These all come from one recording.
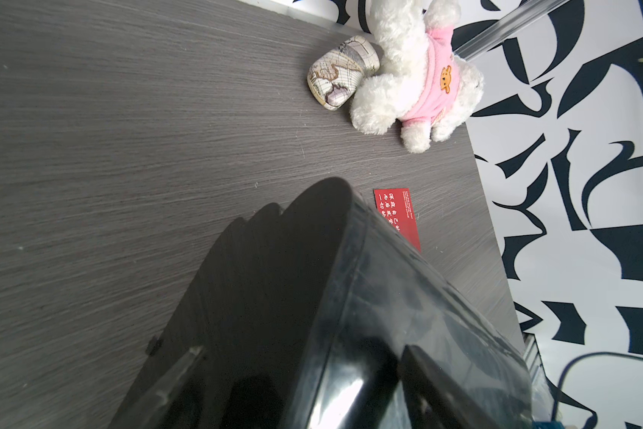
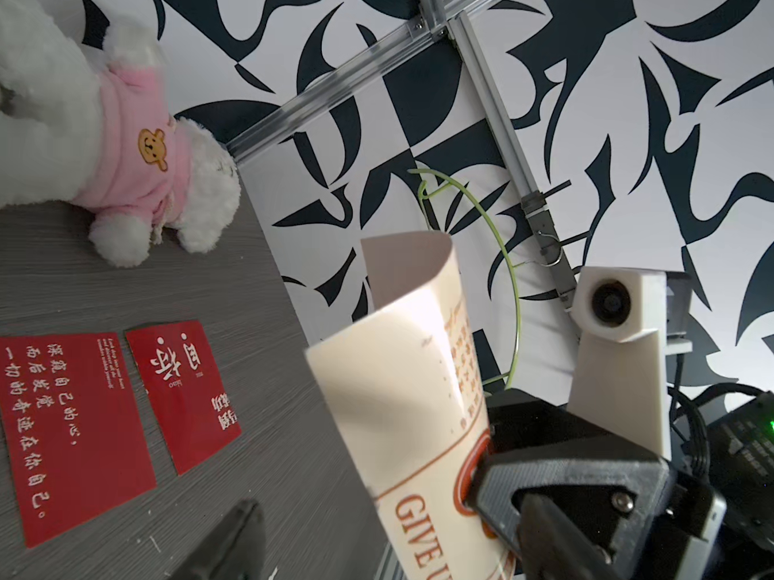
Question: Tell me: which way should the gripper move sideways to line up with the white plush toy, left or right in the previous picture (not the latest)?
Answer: right

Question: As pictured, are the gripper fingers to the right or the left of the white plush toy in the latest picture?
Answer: right

